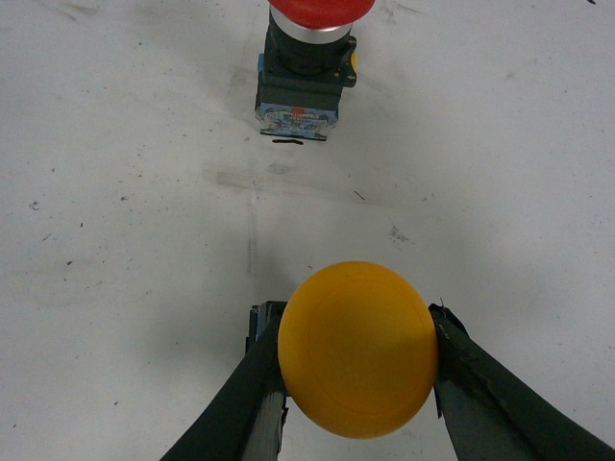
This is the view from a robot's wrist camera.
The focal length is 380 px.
how much further forward from the jaw tips to the red button seen at 323,16
[cm] Still 6.1 centimetres.
What's the straight-line gap from fingertip to the yellow button seen at 357,346 in cm? The fingertips are 1.8 centimetres from the yellow button seen at 357,346.
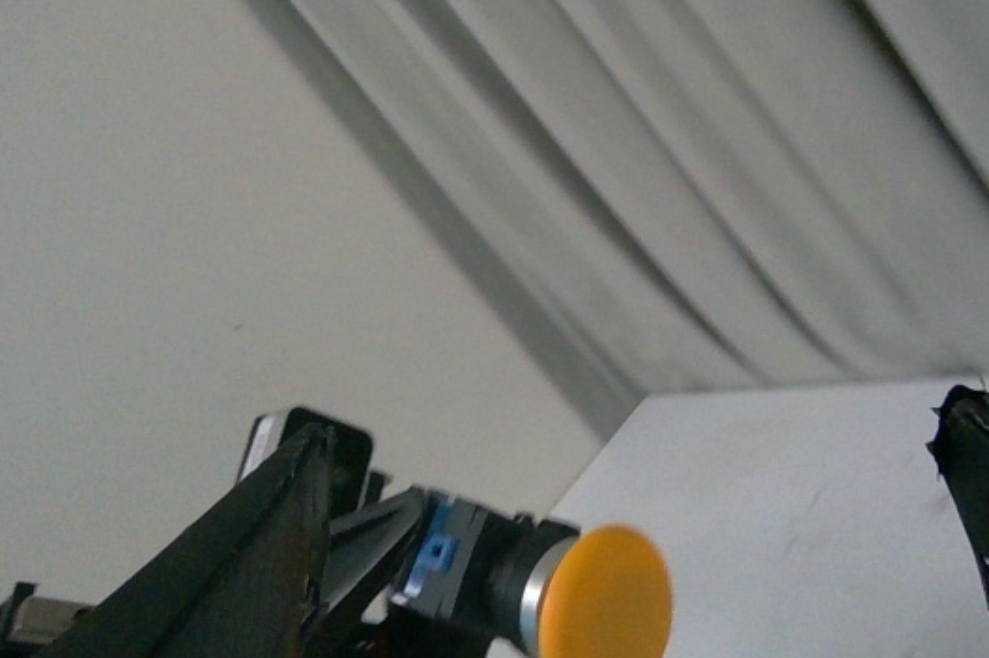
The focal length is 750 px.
how much further forward from the jaw tips to the round yellow cap
[cm] Still 3.3 centimetres.
